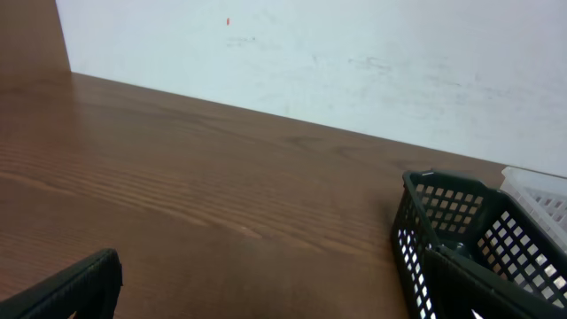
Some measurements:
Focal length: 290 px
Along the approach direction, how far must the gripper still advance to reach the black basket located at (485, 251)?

7.2 inches

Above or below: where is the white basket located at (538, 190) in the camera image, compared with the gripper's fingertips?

Above

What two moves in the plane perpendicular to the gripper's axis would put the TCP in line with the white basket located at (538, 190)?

Right by 13.2 inches, down by 5.2 inches

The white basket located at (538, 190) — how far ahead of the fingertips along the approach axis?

10.0 inches

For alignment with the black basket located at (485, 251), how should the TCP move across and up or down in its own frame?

Right by 9.2 inches, down by 6.7 inches

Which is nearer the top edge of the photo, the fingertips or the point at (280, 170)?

The point at (280, 170)

